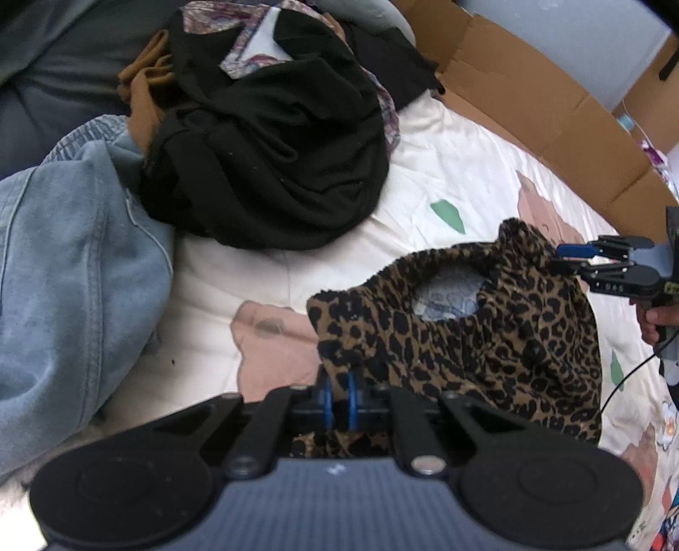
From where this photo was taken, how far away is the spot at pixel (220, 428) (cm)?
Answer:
approximately 7.8 cm
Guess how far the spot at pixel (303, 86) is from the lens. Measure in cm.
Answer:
approximately 26.9 cm
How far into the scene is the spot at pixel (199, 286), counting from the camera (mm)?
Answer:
approximately 296 mm
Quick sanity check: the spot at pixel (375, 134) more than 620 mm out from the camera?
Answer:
no
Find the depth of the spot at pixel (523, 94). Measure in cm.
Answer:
approximately 57.5 cm
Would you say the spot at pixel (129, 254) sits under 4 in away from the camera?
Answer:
no
